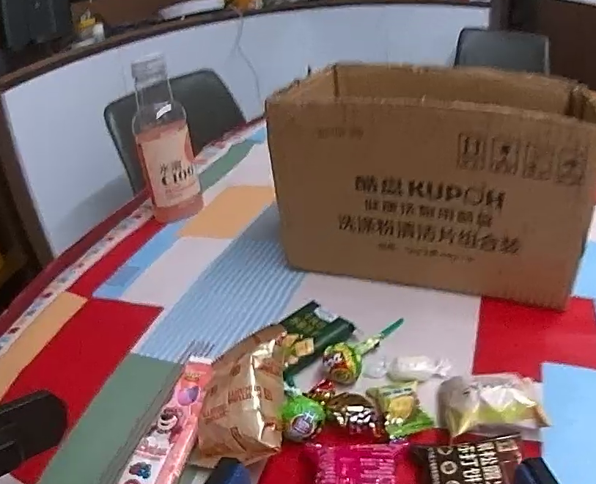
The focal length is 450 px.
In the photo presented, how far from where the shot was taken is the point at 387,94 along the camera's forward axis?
0.415 meters

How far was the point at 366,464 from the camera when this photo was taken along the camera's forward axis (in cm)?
19.3

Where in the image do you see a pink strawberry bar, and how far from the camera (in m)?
(162, 459), 0.228 m

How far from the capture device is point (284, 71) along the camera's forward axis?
2.028 m

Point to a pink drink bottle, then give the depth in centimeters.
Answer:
(166, 151), 48.9 centimeters

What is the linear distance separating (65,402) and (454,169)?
32.1 cm

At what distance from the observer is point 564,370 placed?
0.250m

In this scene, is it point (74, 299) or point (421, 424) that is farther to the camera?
point (74, 299)

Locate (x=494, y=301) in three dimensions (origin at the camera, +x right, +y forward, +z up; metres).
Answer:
(0.149, 0.319, -0.042)

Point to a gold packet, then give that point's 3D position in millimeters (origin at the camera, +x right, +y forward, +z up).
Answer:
(243, 408), at (-29, 216, -82)

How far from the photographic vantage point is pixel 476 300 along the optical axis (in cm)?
32.4

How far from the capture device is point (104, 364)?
1.067ft

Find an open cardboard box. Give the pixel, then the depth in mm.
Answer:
(433, 188), 294 mm

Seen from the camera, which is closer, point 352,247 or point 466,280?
point 466,280

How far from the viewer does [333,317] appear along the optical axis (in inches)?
12.07

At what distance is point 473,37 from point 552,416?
1775 millimetres

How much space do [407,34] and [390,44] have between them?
0.307ft

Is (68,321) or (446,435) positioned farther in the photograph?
(68,321)

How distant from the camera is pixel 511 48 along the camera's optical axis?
1.559 m

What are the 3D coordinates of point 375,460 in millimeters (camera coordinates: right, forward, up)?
(35, 195, -103)

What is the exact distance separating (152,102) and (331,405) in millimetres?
388
